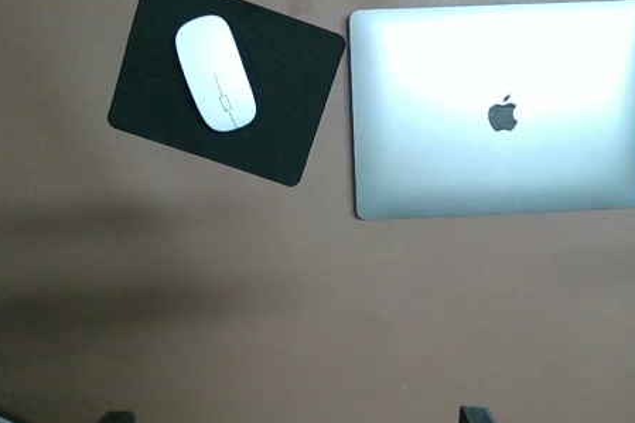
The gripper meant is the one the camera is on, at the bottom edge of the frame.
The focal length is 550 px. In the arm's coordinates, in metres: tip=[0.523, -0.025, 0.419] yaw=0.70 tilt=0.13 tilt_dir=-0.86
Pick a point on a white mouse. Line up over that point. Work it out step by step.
White mouse: pixel (207, 45)
Where the gripper would land: (324, 186)
Offset right in the image: about -0.108 m
Offset up in the image: about 0.143 m
Image right, in the arm's axes = (cos(yaw), sin(yaw)) = (cos(0.70), sin(0.70)) = (0.765, 0.644)
Image up, in the arm's axes = (-sin(yaw), cos(yaw)) = (-0.644, 0.765)
Move = offset right * image right + offset up * image up = -0.108 * (0.765, 0.644) + 0.143 * (-0.644, 0.765) = (-0.175, 0.040) m
New position = tip + move = (0.523, -0.025) + (-0.175, 0.040) = (0.348, 0.015) m
Distance to move = sqrt((-0.175)^2 + 0.040^2) = 0.180 m
Lined up already (within 0.02 m)? 0.180 >= 0.02, so no
